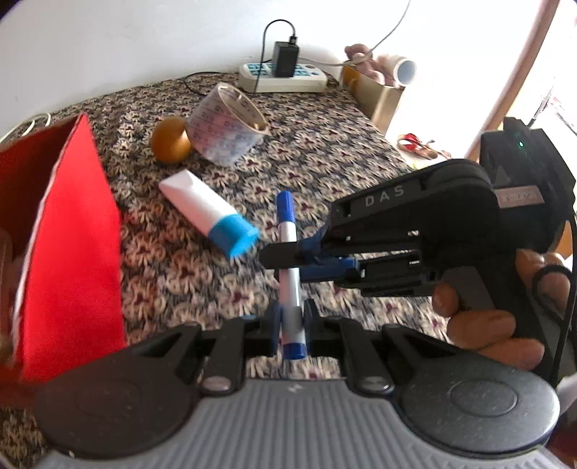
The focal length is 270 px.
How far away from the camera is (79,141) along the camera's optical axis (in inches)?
5.22

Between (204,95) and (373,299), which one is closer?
(373,299)

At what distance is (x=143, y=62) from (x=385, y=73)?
0.509 meters

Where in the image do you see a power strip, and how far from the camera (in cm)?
(285, 86), 43.6 cm

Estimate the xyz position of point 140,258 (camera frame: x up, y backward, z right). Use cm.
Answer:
(-1.7, -21.6, -14.4)

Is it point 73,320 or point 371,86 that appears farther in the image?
point 371,86

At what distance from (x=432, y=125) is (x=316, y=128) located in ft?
2.400

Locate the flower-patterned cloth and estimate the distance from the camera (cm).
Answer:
(324,144), 36.3 cm

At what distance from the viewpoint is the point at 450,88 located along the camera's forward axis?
731 millimetres

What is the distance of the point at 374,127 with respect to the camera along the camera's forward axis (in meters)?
0.429

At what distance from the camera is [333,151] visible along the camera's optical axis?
1.176 feet

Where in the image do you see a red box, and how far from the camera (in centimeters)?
(68, 252), 11.1 centimeters

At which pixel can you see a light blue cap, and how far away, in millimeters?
(233,235), 225 millimeters

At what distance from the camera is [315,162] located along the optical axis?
336 mm

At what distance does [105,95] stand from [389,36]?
692mm

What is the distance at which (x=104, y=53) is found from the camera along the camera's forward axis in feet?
1.081

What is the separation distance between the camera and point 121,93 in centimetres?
39.4

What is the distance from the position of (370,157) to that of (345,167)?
0.180 ft

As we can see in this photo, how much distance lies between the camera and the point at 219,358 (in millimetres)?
70

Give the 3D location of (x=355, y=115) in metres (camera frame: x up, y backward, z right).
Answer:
(0.225, -0.442, 0.104)

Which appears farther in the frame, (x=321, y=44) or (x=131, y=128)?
(x=321, y=44)
